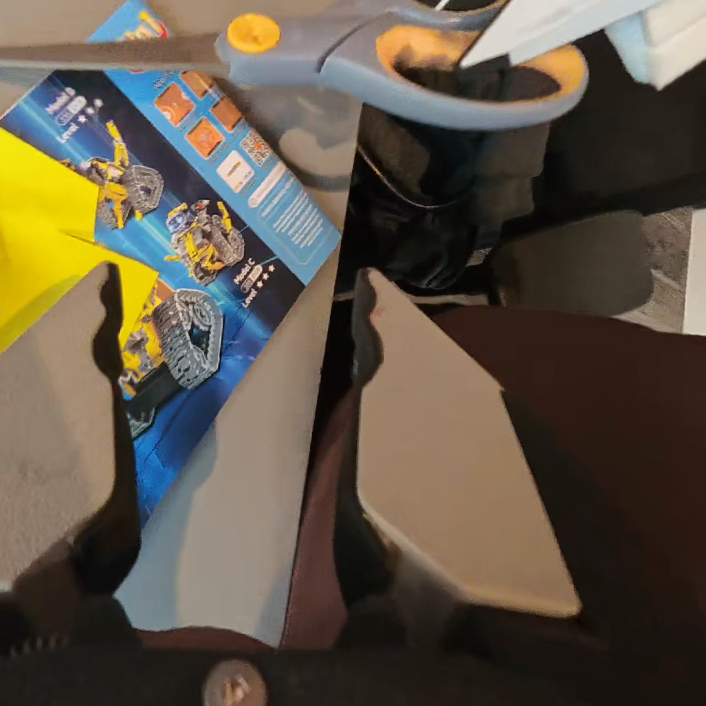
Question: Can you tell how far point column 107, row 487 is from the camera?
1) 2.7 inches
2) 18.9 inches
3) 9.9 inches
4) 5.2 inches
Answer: 1

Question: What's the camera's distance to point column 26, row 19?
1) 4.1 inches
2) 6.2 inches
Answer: 2

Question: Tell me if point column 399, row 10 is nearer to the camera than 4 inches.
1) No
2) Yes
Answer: 1

